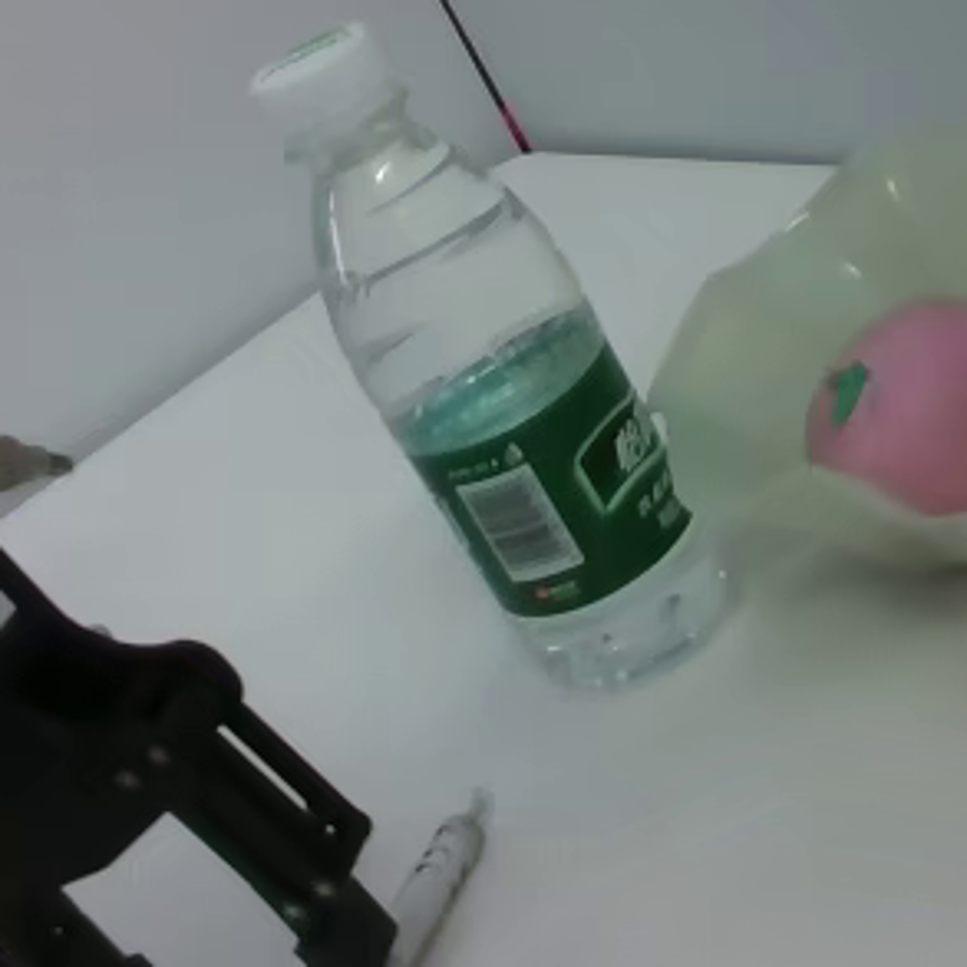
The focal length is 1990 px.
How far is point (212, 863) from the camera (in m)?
0.544
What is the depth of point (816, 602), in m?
0.511
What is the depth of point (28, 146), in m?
0.853
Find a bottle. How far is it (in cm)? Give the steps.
Position in the image: (496, 407)
Opposite edges: (308, 47), (657, 668)
Size in pixels = sqrt((657 - 308)^2 + (668 - 47)^2) = 712 px
Physical size ≈ 17.9 cm
Depth = focal length * physical size / size in pixels = 1990 * 17.9 / 712 = 50.0 cm
